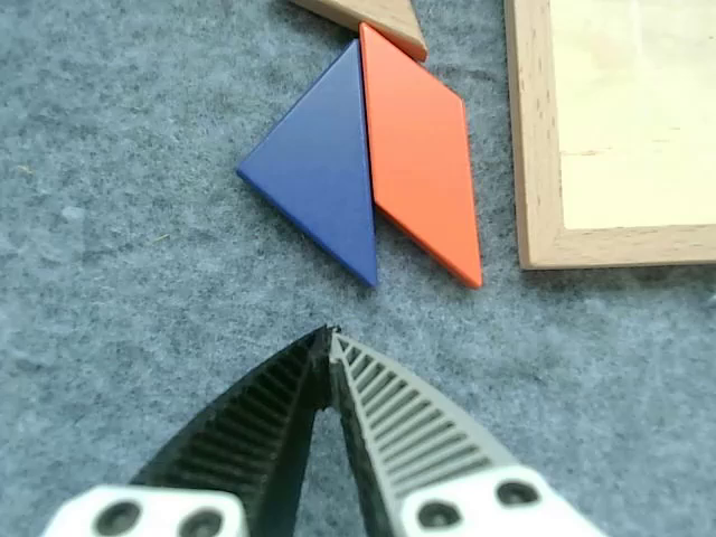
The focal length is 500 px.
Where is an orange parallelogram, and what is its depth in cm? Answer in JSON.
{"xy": [418, 144], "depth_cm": 12.8}
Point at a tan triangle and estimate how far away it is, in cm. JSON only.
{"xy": [392, 17], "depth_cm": 13.1}
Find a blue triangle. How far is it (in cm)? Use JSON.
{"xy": [309, 167], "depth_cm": 12.7}
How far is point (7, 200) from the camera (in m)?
0.138
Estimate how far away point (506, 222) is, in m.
0.134
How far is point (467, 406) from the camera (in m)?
0.130
